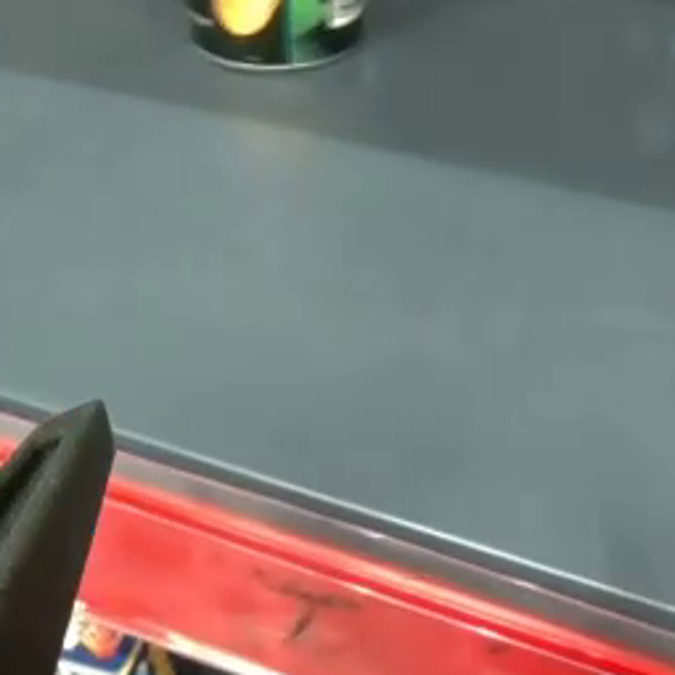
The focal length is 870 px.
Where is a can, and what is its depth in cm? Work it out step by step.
Pixel: (266, 25)
Edges: (191, 27), (361, 27)
Apparent size = 361 − 191 = 170 px
Real size ≈ 5.9 cm
Distance = focal length × real size ÷ apparent size = 870 × 5.9 ÷ 170 = 30.2 cm
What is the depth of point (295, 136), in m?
0.27
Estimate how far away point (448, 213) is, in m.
0.24
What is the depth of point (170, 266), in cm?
22.7
